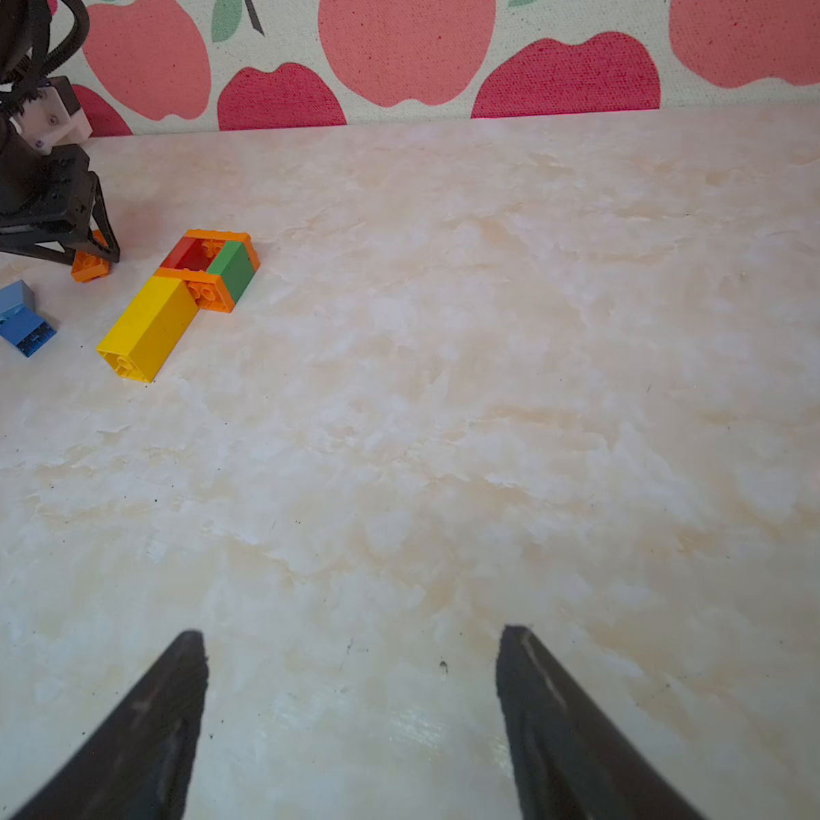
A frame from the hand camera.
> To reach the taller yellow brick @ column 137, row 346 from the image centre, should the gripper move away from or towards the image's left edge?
towards
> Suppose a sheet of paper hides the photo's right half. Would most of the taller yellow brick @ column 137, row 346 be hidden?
no
